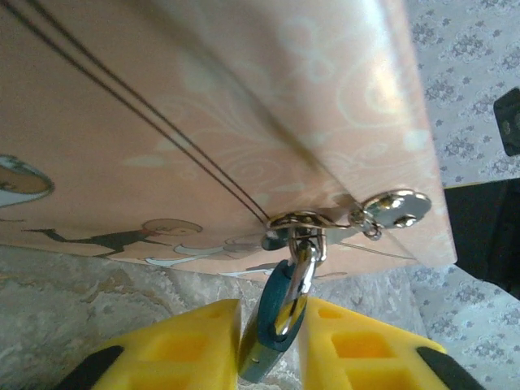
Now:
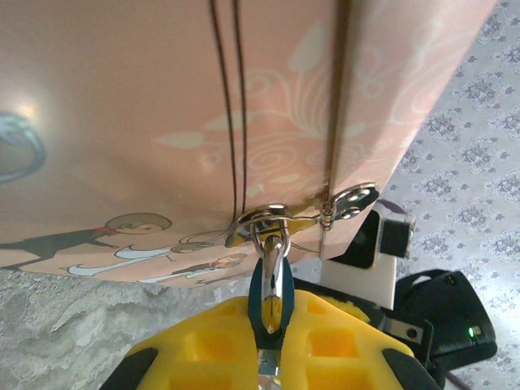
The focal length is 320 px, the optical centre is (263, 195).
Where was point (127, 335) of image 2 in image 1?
hidden
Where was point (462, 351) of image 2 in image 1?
out of view
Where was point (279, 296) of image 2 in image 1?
moved
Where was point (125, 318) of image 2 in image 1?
hidden
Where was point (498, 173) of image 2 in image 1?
out of view
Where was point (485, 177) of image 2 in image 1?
out of view
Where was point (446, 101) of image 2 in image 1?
out of view
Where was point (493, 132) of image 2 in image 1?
out of view
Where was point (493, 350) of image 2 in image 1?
out of view
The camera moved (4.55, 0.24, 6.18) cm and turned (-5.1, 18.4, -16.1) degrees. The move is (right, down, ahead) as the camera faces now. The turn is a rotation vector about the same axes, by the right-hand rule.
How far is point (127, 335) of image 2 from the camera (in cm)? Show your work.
Same point in image 1: hidden, so can't triangulate
Depth by eye: about 20.3 cm
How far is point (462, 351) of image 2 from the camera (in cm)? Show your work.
Same point in image 1: out of view, so can't triangulate
Depth by eye: about 24.8 cm
